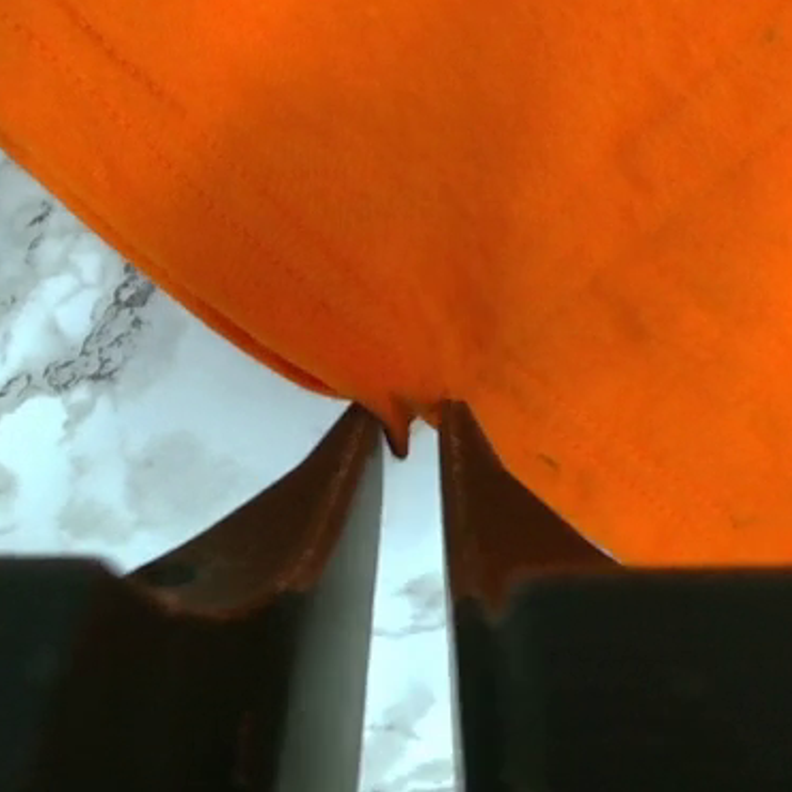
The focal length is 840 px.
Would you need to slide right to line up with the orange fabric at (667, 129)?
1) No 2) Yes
2)
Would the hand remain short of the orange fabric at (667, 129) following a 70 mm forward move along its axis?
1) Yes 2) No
2)
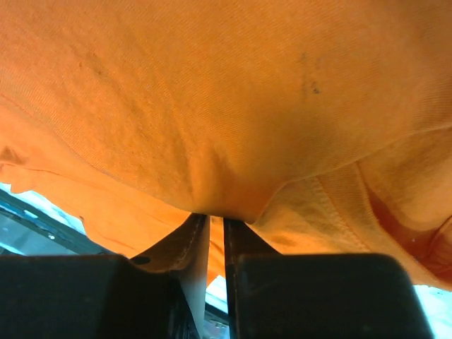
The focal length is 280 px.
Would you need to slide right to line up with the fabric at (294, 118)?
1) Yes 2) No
1)
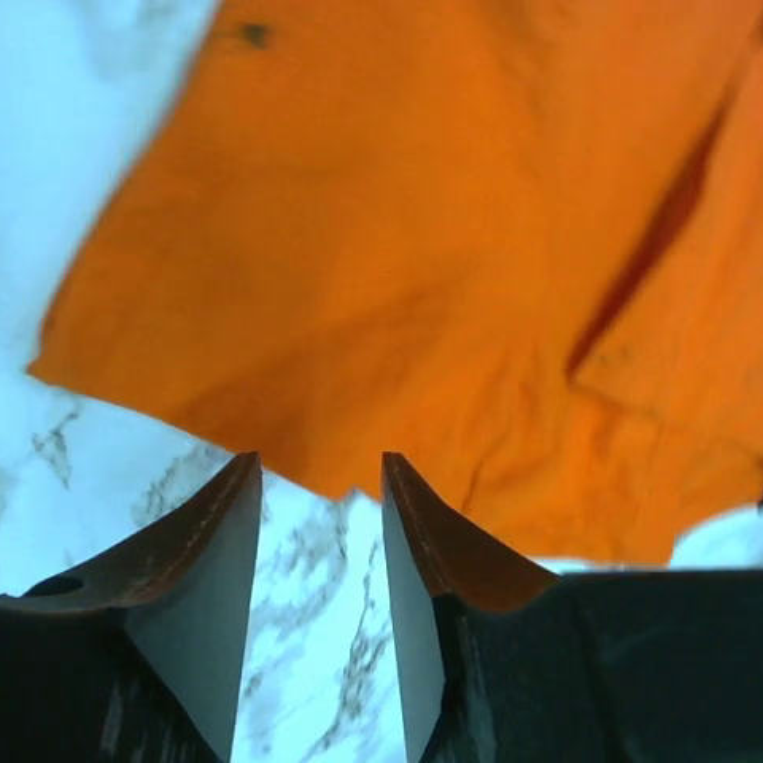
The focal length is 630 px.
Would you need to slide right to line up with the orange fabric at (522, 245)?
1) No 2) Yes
2)
